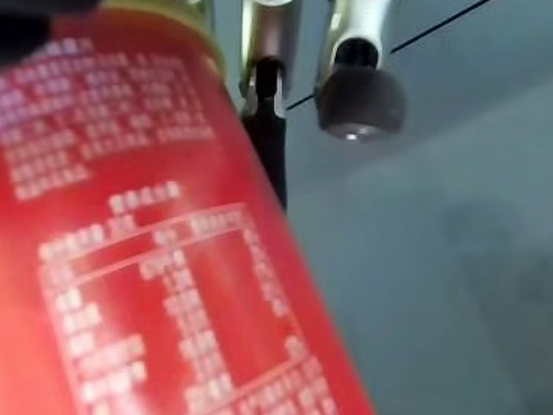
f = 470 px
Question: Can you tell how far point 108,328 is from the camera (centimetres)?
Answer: approximately 6.1 cm

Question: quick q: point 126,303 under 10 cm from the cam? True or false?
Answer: true

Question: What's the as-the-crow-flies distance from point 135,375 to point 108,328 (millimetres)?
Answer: approximately 7 mm

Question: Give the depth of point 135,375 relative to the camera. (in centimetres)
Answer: approximately 6.0 cm

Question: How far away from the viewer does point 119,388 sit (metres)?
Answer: approximately 0.059 m

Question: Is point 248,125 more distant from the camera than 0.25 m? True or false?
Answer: false

